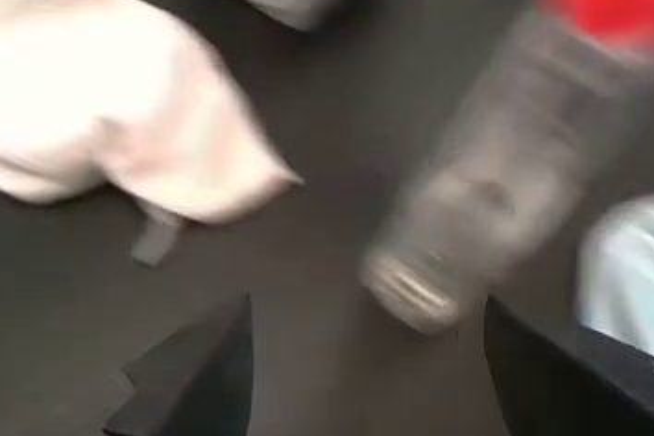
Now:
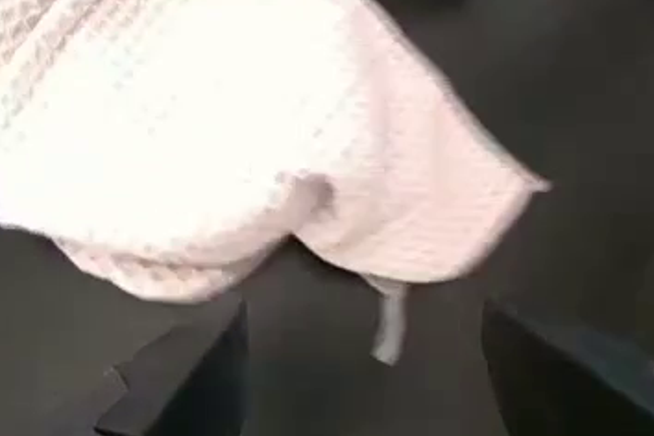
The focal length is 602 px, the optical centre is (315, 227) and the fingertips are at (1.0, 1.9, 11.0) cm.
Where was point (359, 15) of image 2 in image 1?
[190, 49]
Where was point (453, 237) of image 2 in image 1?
[215, 190]
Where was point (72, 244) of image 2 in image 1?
out of view
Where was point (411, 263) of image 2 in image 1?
[179, 200]
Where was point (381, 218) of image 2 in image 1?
[163, 164]
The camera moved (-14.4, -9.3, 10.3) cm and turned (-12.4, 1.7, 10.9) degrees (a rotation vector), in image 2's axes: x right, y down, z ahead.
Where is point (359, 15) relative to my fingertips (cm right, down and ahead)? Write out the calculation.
In image 1: (190, 49)
Lens distortion: small
Corrected for the turn = (190, 49) rotated by (12.4, -1.7, -10.9) degrees = (111, -73)
Disparity in x = 111 - 359 = -248 px
Pixels from centre = 111 - 315 = -204 px
Depth = (focal length × move right - pixels from centre × move ahead) / disparity = (602 × (-14.4) - (-204) × 10.3) / (-248) = (-8668.8 - (-2101.2)) / (-248) = -6567.6 / (-248) = 26.5 cm
Right of the camera = (x - centre x) × depth / focal length = (359 - 315) × 26.5 / 602 = 1.9 cm
Down from the camera = (y - centre y) × depth / focal length = (15 - 227) × 26.5 / 602 = -9.3 cm
From the fingertips = (right, down, depth) - fingertips = (1.9, -9.3, 26.5) - (1.0, 1.9, 11.0) = (0.9, -11.2, 15.5) cm
If I closed now, would that point be between the fingertips? no
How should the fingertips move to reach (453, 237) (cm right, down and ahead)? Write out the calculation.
In image 1: (215, 190)
Lens distortion: small
Corrected for the turn = (215, 190) rotated by (12.4, -1.7, -10.9) degrees = (175, 78)
Disparity in x = 175 - 453 = -278 px
Pixels from centre = 175 - 315 = -140 px
Depth = (focal length × move right - pixels from centre × move ahead) / disparity = (602 × (-14.4) - (-140) × 10.3) / (-278) = (-8668.8 - (-1442)) / (-278) = -7226.8 / (-278) = 26.0 cm
Right of the camera = (x - centre x) × depth / focal length = (453 - 315) × 26.0 / 602 = 6.0 cm
Down from the camera = (y - centre y) × depth / focal length = (237 - 227) × 26.0 / 602 = 0.4 cm
From the fingertips = (right, down, depth) - fingertips = (6.0, 0.4, 26.0) - (1.0, 1.9, 11.0) = (5.0, -1.5, 15.0) cm
If I closed now, would that point be between the fingertips? no
